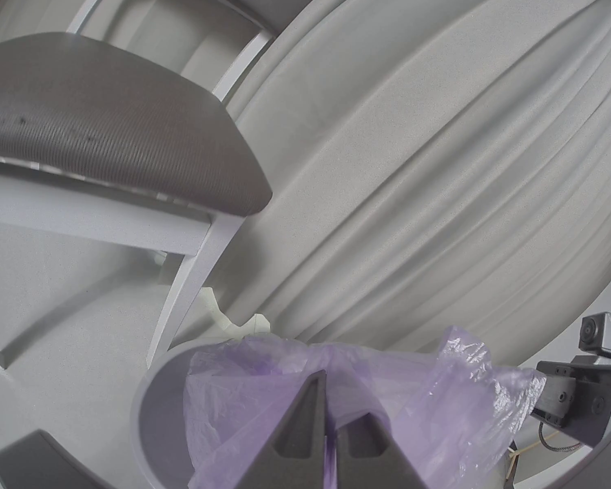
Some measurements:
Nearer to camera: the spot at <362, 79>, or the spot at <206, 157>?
The closer one is the spot at <206, 157>.
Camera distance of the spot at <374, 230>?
The spot at <374, 230> sits about 44.4 centimeters away.
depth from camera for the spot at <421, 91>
The camera is 29.3 centimeters from the spot at <421, 91>.
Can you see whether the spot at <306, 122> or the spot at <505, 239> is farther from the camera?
The spot at <505, 239> lies farther out.
